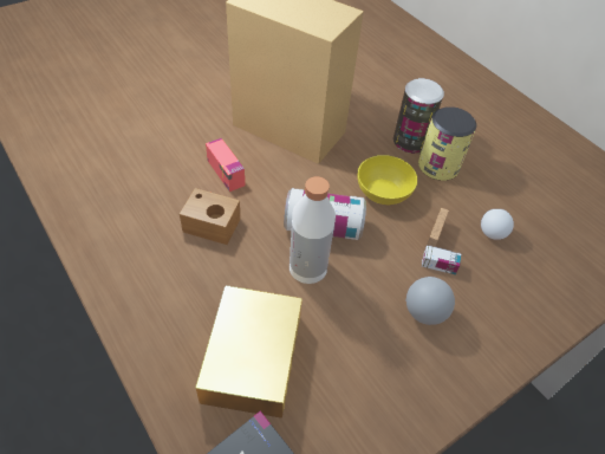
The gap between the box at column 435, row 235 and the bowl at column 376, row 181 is 2.1 in.
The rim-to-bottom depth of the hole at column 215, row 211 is 0.9 in.
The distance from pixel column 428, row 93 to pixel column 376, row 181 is 6.7 in.
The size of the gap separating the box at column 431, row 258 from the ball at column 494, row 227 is 2.7 in.
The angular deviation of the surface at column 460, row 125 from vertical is 90 deg.
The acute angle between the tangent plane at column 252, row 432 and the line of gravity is 90 deg.
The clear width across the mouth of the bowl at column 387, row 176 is 3.8 in.
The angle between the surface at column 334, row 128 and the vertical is 0 deg.
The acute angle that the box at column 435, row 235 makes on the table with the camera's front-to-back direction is 21 deg.
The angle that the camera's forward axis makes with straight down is 39 deg.
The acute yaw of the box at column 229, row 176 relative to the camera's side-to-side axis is 58 deg.
